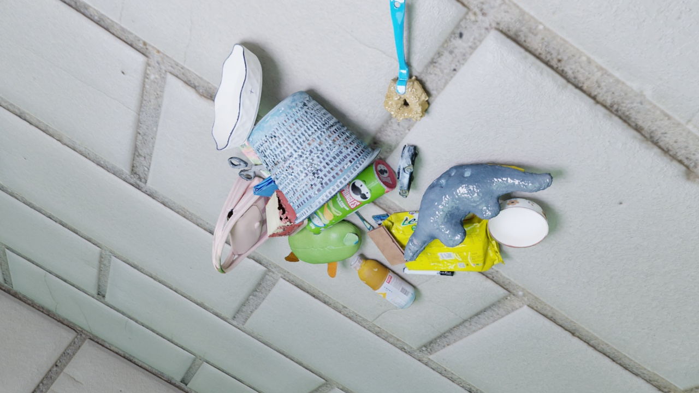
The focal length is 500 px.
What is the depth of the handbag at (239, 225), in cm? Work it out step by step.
Edges: (239, 176), (232, 269)
True size ≈ 22.5 cm
Apparent size = √((239 - 232)² + (269 - 176)²) = 93 px
Depth = focal length · true size / apparent size = 500 · 22.5 / 93 = 121.0 cm
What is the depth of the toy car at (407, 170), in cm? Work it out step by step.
Edges: (411, 144), (400, 196)
True size ≈ 10.8 cm
Apparent size = √((411 - 400)² + (196 - 144)²) = 53 px
Depth = focal length · true size / apparent size = 500 · 10.8 / 53 = 101.9 cm
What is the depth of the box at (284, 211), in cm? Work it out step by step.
Edges: (279, 190), (279, 236)
True size ≈ 10.6 cm
Apparent size = 236 - 190 = 46 px
Depth = focal length · true size / apparent size = 500 · 10.6 / 46 = 115.2 cm
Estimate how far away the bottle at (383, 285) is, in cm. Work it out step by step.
Edges: (352, 259), (413, 302)
True size ≈ 19.6 cm
Apparent size = √((413 - 352)² + (302 - 259)²) = 75 px
Depth = focal length · true size / apparent size = 500 · 19.6 / 75 = 130.7 cm
